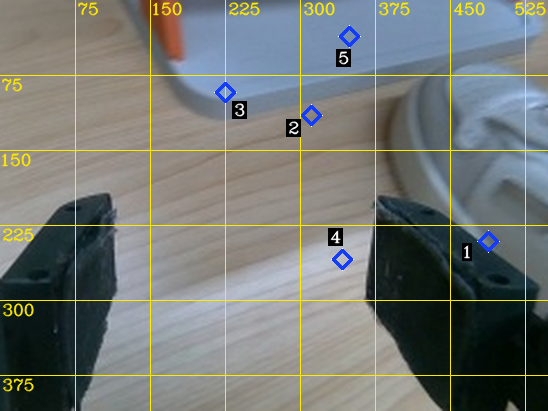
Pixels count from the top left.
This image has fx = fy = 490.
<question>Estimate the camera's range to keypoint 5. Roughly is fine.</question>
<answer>roughly 11 inches</answer>
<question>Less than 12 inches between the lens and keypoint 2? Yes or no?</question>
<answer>yes</answer>
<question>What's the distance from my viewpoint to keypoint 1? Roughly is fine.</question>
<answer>roughly 7 inches</answer>
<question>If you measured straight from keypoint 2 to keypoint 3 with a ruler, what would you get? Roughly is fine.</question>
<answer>roughly 2 inches</answer>
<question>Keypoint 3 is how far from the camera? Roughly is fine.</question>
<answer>roughly 9 inches</answer>
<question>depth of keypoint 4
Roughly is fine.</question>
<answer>roughly 8 inches</answer>
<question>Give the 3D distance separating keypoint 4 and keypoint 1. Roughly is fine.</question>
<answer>roughly 2 inches</answer>
